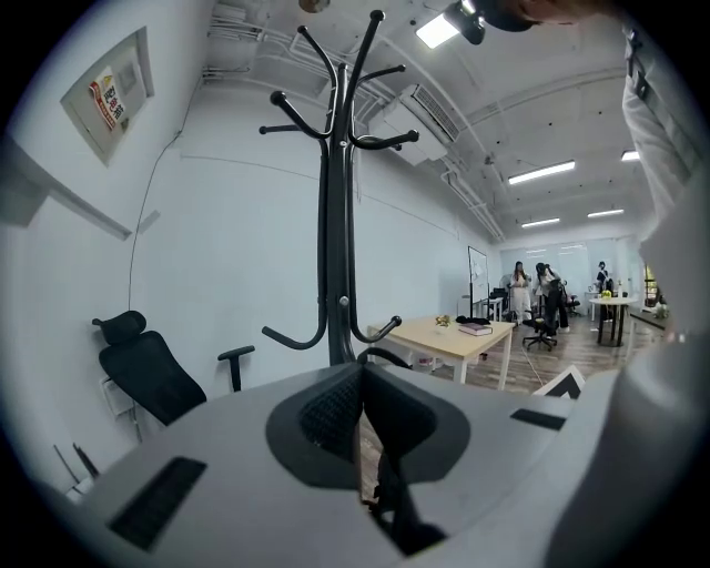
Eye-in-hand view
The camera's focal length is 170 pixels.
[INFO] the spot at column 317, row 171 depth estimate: 137.0 cm
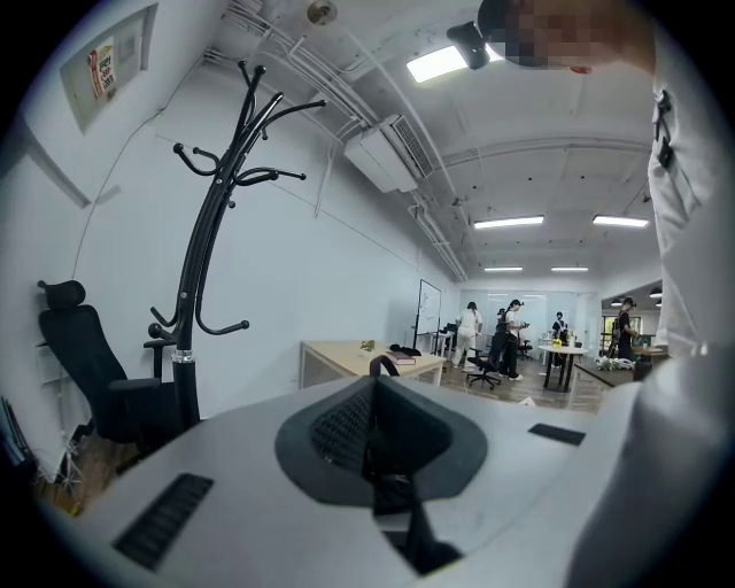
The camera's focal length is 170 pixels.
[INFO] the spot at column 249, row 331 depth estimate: 121.6 cm
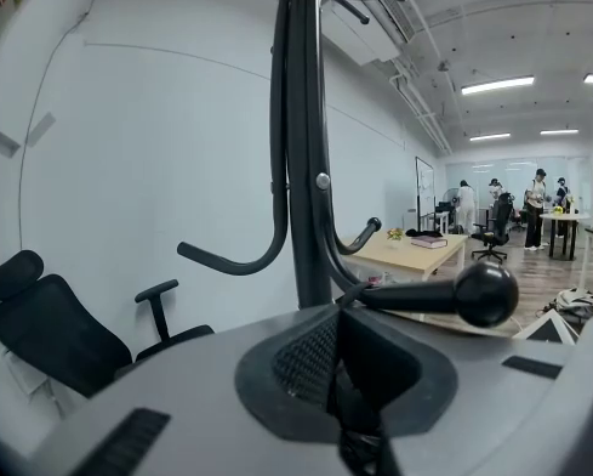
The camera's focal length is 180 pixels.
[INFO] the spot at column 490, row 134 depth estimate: 296.1 cm
